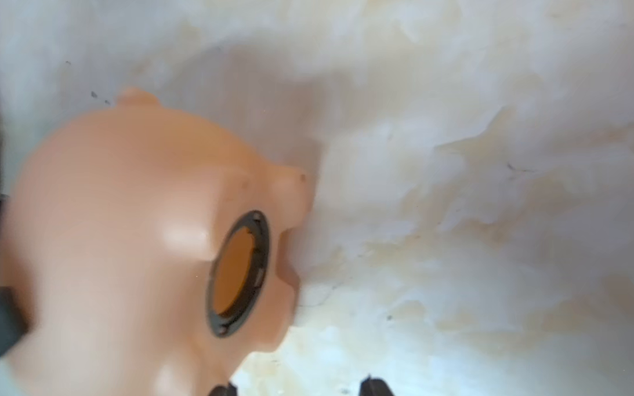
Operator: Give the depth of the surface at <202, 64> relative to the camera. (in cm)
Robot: 23.2
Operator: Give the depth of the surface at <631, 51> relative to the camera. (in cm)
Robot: 11.8
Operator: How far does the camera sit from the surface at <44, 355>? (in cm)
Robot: 11.4
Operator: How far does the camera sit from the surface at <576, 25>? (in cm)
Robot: 12.5
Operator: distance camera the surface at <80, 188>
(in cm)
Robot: 11.3
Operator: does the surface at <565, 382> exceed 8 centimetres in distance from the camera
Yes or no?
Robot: Yes
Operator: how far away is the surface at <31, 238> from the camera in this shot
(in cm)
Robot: 11.5
